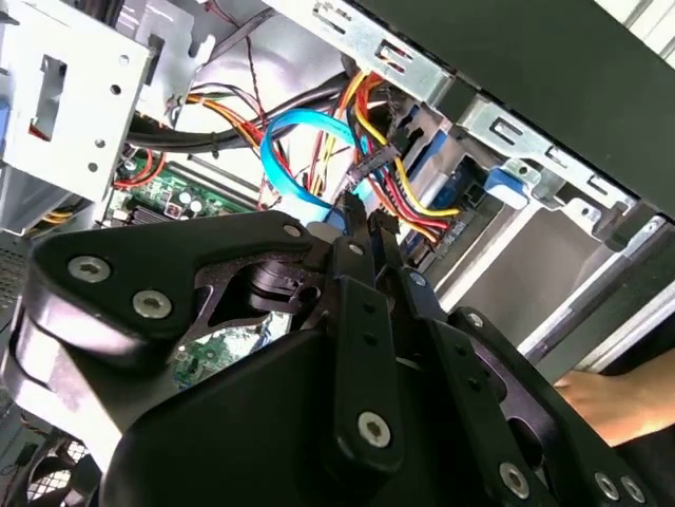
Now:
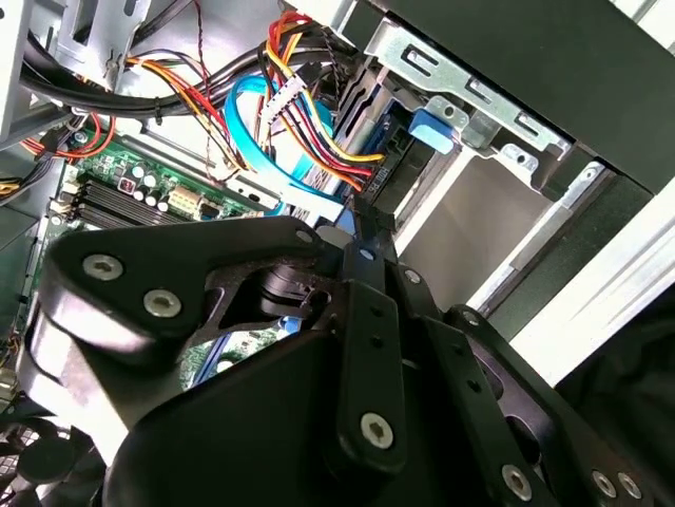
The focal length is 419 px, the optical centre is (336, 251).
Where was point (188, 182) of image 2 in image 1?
[231, 206]
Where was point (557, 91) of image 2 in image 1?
[631, 158]
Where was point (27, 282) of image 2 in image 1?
hidden
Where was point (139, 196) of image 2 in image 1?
hidden
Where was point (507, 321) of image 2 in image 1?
[564, 357]
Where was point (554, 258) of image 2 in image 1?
[613, 302]
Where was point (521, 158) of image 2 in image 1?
[585, 211]
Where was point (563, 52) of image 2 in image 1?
[640, 125]
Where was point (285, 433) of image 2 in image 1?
on the gripper
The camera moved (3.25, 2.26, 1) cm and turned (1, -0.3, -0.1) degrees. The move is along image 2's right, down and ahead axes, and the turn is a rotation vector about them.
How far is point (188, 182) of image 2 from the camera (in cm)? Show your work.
Match in image 1: (231, 206)
Lens distortion: small
With the camera's turn undone = (231, 206) rotated by (-1, 0.3, 0.1) degrees = (234, 213)
Disparity in x = 234 - 188 = 46 px
Pixels from centre = 234 - 336 = -102 px
Depth = (focal length × move right - pixels from centre × move ahead) / disparity = (419 × 3.25 - (-102) × 1) / 46 = (1361.75 - (-102)) / 46 = 1463.75 / 46 = 31.8 cm
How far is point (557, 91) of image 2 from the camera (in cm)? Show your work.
Match in image 1: (631, 158)
Lens distortion: small
With the camera's turn undone = (631, 158) rotated by (-1, 0.3, 0.1) degrees = (633, 166)
Disparity in x = 633 - 557 = 76 px
Pixels from centre = 633 - 336 = 297 px
Depth = (focal length × move right - pixels from centre × move ahead) / disparity = (419 × 3.25 - 297 × 1) / 76 = (1361.75 - 297) / 76 = 1064.75 / 76 = 14.0 cm
